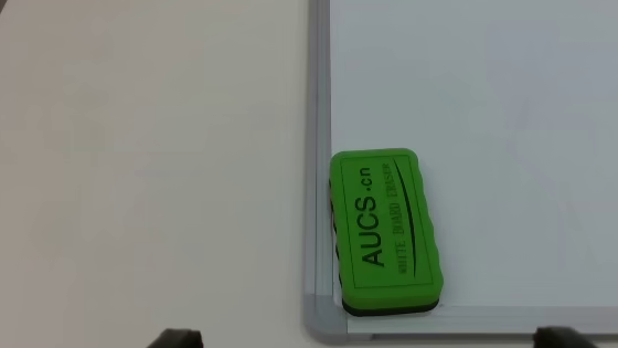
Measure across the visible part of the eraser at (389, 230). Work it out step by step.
Physical size ≈ 6.1 cm
Edge pixels: (336, 237), (431, 225)
Size in the image = √((431 − 336)² + (237 − 225)²) = 96 px
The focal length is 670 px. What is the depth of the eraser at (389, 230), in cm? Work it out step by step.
Depth = focal length × physical size ÷ size in the image = 670 × 6.1 ÷ 96 = 42.6 cm
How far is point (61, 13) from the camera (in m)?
0.561
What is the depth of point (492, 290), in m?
0.424
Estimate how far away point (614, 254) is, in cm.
44.5
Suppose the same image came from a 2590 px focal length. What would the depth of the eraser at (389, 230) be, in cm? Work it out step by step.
Depth = focal length × physical size ÷ size in the image = 2590 × 6.1 ÷ 96 = 164.6 cm
